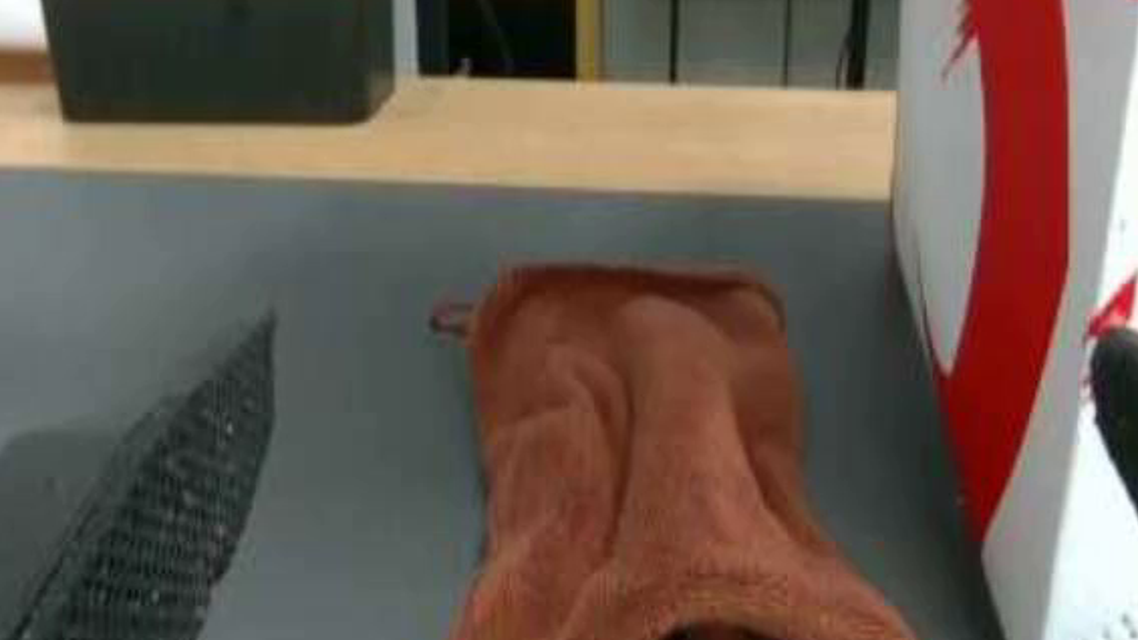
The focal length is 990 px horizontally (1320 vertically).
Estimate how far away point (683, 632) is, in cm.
22.8
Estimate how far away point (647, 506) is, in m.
0.237
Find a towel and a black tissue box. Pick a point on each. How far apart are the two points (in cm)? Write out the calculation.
Towel: pixel (637, 407), depth ≈ 28.4 cm
Black tissue box: pixel (148, 51), depth ≈ 71.3 cm
Difference across the image ≈ 37.5 cm
Depth difference = 71.3 - 28.4 = 42.9 cm
Distance = √(difference across the image² + depth difference²) = √(37.5² + 42.9²) = 57.0 cm
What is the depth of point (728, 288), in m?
0.382
